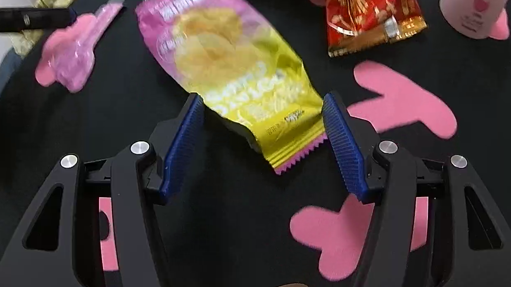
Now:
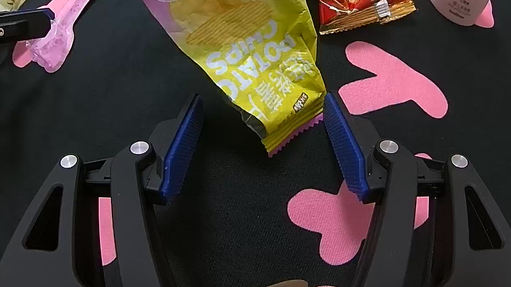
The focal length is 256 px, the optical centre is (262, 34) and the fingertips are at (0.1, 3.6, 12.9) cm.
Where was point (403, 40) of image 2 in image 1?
[413, 58]
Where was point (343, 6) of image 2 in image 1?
[350, 28]
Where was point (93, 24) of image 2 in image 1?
[112, 46]
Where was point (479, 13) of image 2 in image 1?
[493, 25]
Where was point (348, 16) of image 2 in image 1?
[355, 38]
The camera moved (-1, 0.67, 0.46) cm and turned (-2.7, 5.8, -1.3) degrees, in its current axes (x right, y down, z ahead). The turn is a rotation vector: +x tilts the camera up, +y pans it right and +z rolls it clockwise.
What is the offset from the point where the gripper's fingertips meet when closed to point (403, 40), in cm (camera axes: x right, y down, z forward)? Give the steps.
Match in image 1: (413, 58)
Lens distortion: too large to triangulate
Depth ~ 14.8 cm
Right of the camera ~ 9.2 cm
Down from the camera ~ 0.3 cm
Offset = (right, down, depth) - fingertips = (9.2, 0.3, 14.8) - (0.1, 3.6, 12.9) = (9.1, -3.3, 1.9) cm
Would the fingertips close on that exact spot? no
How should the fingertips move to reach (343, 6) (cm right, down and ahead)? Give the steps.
Match in image 1: (350, 28)
Lens distortion: small
Without the rotation = (350, 28) rotated by (2.7, -5.8, 1.3) degrees = (322, 18)
Parallax in x = 322 - 343 = -21 px
Pixels from centre = 322 - 262 = 60 px
Depth = (focal length * move right - pixels from centre * move ahead) / parallax = (256 * (-1) - 60 * 0.46) / (-21) = (-256 - 27.6) / (-21) = -283.6 / (-21) = 13.5 cm
Right of the camera = (x - centre x) * depth / focal length = (343 - 262) * 13.5 / 256 = 4.3 cm
Down from the camera = (y - centre y) * depth / focal length = (6 - 34) * 13.5 / 256 = -1.5 cm
Offset = (right, down, depth) - fingertips = (4.3, -1.5, 13.5) - (0.1, 3.6, 12.9) = (4.2, -5.1, 0.6) cm
Would the fingertips close on that exact spot? no
